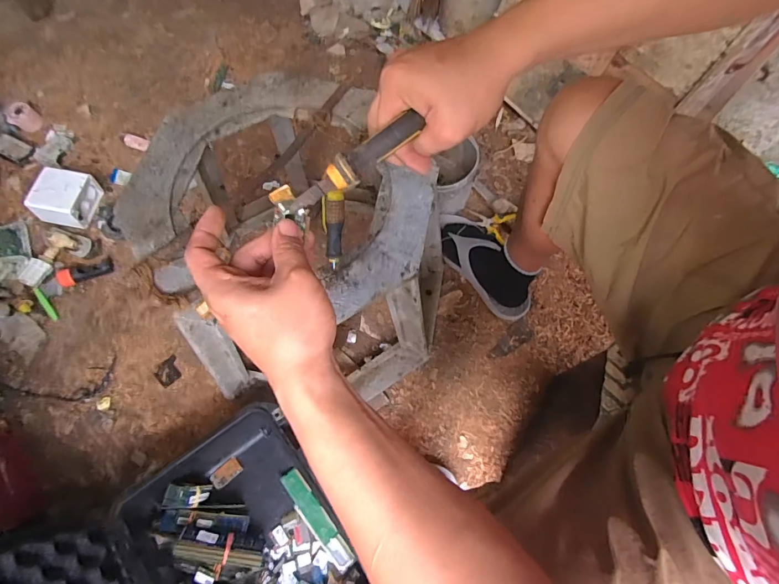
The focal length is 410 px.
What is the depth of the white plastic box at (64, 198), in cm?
90.7
